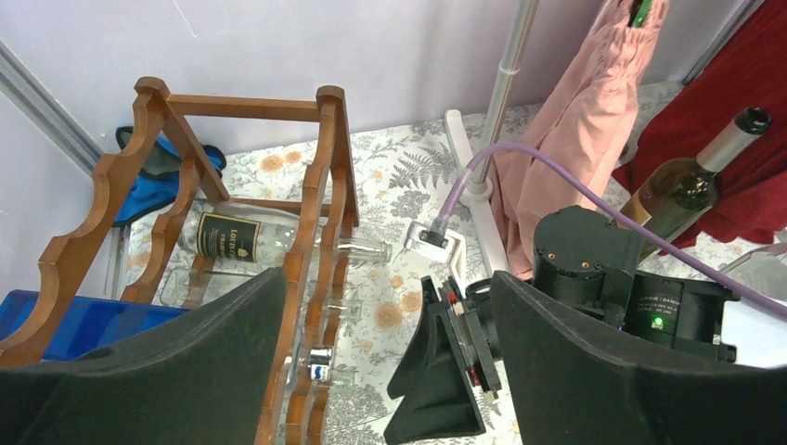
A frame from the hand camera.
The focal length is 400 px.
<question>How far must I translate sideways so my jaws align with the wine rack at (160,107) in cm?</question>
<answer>I'd say 26.8 centimeters to the left.</answer>
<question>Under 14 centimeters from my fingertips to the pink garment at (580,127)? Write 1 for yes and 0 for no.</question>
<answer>0</answer>
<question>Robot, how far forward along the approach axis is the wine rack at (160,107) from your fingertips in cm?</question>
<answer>Still 31.5 centimeters.</answer>
